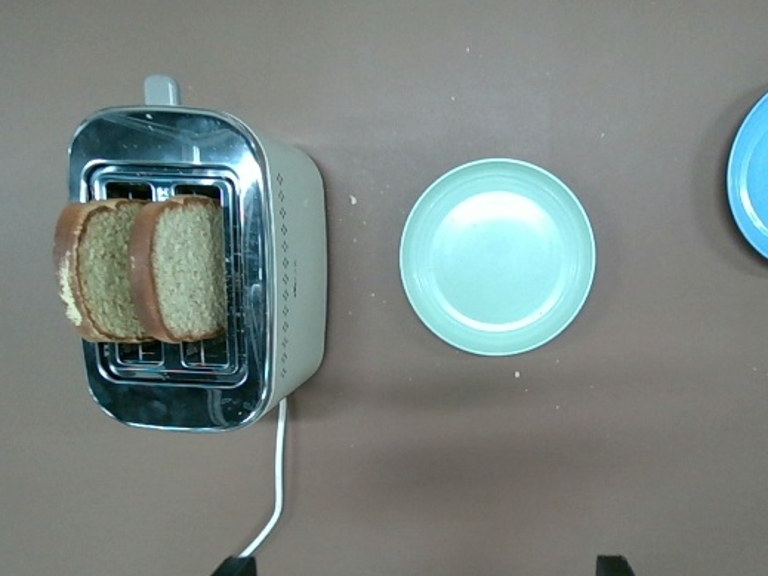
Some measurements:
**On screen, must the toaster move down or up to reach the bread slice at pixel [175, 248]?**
down

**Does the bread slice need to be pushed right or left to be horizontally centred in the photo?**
right

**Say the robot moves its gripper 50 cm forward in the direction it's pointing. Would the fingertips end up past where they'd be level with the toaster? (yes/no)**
Yes.

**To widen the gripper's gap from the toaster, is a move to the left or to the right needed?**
right

